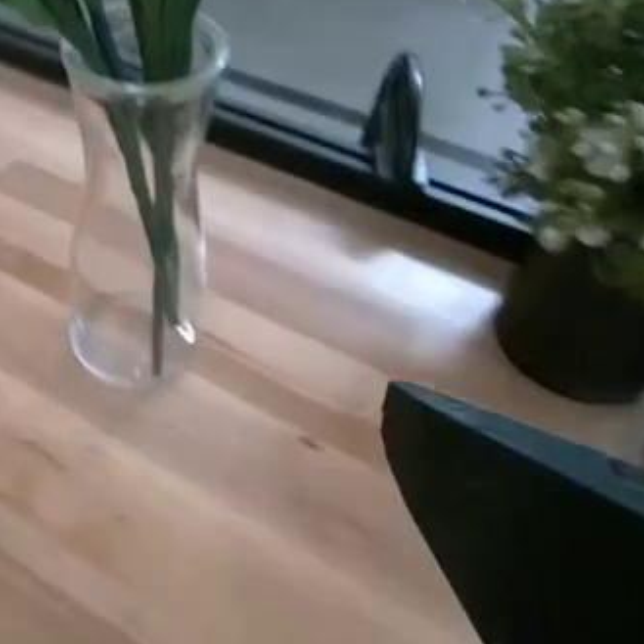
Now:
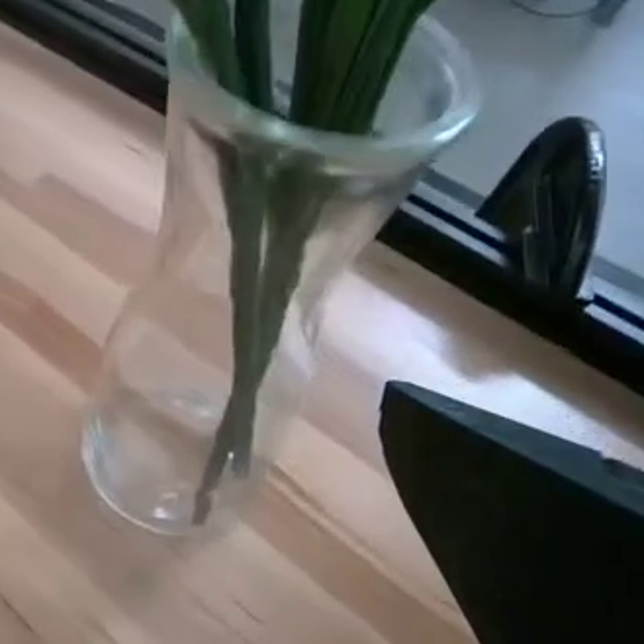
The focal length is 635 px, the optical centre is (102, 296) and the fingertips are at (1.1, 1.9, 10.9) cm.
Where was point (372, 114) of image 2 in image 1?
[188, 64]
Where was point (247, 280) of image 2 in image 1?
[143, 196]
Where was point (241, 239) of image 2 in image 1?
[131, 167]
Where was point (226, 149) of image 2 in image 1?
[107, 106]
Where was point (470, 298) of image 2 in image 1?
[349, 200]
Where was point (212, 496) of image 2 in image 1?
[161, 354]
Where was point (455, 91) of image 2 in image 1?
[215, 40]
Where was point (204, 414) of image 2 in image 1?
[146, 299]
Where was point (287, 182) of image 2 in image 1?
[148, 119]
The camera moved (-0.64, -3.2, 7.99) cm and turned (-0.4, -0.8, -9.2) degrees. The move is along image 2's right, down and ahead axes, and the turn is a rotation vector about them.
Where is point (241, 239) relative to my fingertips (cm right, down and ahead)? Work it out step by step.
In image 1: (131, 167)
Lens distortion: small
Corrected for the turn = (131, 167) rotated by (0.4, 0.8, 9.2) degrees = (161, 169)
Disparity in x = 161 - 241 = -80 px
Pixels from centre = 161 - 102 = 59 px
Depth = (focal length · move right - pixels from centre · move ahead) / disparity = (635 · (-0.64) - 59 · 7.99) / (-80) = (-406.4 - 471.41) / (-80) = -877.81 / (-80) = 11.0 cm
Right of the camera = (x - centre x) · depth / focal length = (241 - 102) · 11.0 / 635 = 2.4 cm
Down from the camera = (y - centre y) · depth / focal length = (239 - 296) · 11.0 / 635 = -1.0 cm
From the fingertips = (right, down, depth) - fingertips = (2.4, -1.0, 11.0) - (1.1, 1.9, 10.9) = (1.3, -2.9, 0.1) cm
Between the fingers? no
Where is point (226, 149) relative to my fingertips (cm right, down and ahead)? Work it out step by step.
In image 1: (107, 106)
Lens distortion: small
Corrected for the turn = (107, 106) rotated by (0.4, 0.8, 9.2) degrees = (147, 105)
Disparity in x = 147 - 226 = -79 px
Pixels from centre = 147 - 102 = 45 px
Depth = (focal length · move right - pixels from centre · move ahead) / disparity = (635 · (-0.64) - 45 · 7.99) / (-79) = (-406.4 - 359.55) / (-79) = -765.95 / (-79) = 9.7 cm
Right of the camera = (x - centre x) · depth / focal length = (226 - 102) · 9.7 / 635 = 1.9 cm
Down from the camera = (y - centre y) · depth / focal length = (149 - 296) · 9.7 / 635 = -2.2 cm
From the fingertips = (right, down, depth) - fingertips = (1.9, -2.2, 9.7) - (1.1, 1.9, 10.9) = (0.8, -4.1, -1.2) cm
Between the fingers? no
